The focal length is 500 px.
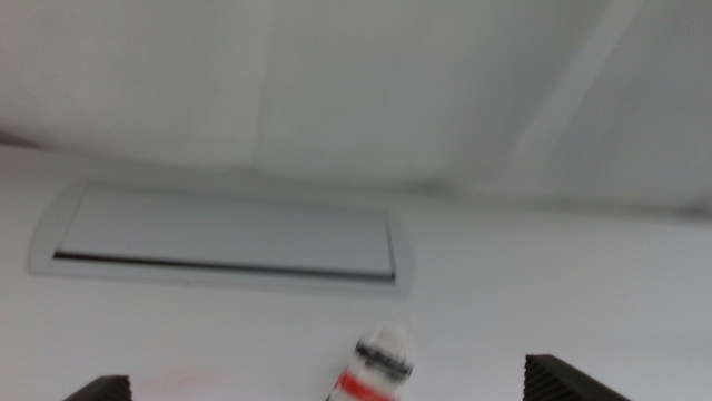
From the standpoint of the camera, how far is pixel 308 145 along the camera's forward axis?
55.7 centimetres

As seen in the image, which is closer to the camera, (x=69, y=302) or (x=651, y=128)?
(x=69, y=302)

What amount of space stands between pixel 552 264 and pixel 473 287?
104mm

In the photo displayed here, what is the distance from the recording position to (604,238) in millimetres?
582

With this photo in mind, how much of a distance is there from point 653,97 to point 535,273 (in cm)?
23.6

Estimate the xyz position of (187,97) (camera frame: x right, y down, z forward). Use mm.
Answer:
(-167, -103, 504)

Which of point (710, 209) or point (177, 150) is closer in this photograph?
point (177, 150)

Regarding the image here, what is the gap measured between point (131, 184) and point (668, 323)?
56.5 cm

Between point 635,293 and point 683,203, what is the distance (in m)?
0.207

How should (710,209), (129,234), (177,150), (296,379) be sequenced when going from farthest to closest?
1. (710,209)
2. (177,150)
3. (129,234)
4. (296,379)

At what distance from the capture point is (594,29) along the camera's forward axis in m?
0.483

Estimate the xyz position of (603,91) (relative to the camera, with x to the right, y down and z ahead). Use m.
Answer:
(0.264, -0.116, 0.539)

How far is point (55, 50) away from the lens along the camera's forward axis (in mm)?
465

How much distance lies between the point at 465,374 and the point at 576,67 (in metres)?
0.322

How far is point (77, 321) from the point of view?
40.4cm

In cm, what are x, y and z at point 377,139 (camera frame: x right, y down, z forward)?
(2.5, -6.8, 55.9)

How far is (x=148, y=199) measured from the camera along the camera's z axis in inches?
20.21

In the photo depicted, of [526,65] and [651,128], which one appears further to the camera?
[651,128]

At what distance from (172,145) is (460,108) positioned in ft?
1.021

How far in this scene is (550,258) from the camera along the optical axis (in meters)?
0.549

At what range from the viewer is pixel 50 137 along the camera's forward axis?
0.534m

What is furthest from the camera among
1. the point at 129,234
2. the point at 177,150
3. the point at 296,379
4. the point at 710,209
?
the point at 710,209

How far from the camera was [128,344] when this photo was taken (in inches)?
15.63
